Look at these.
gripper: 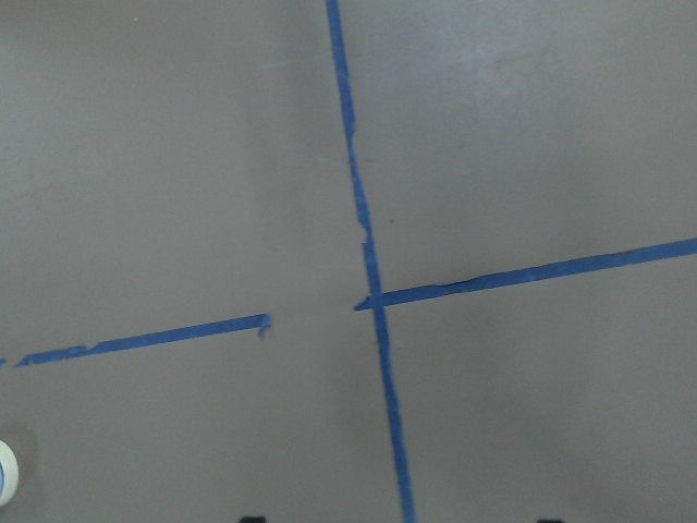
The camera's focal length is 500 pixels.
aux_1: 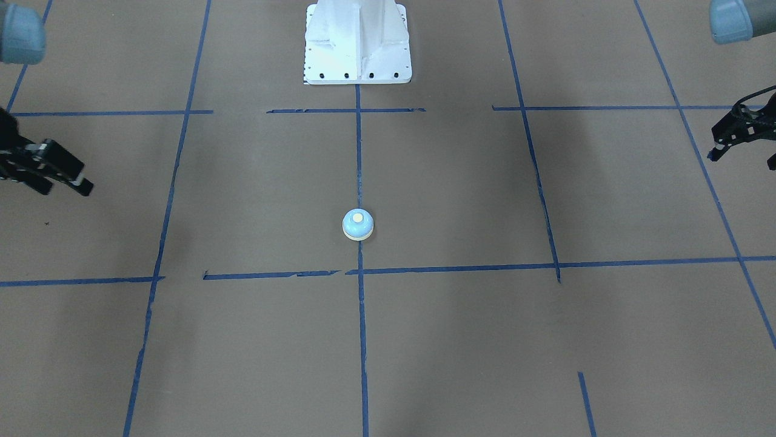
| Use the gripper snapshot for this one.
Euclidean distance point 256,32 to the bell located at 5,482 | 45 cm |
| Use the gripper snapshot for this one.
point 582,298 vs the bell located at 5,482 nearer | Point 582,298 |
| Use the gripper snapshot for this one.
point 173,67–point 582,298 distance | 38 cm |
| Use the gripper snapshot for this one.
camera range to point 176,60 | 44 cm |
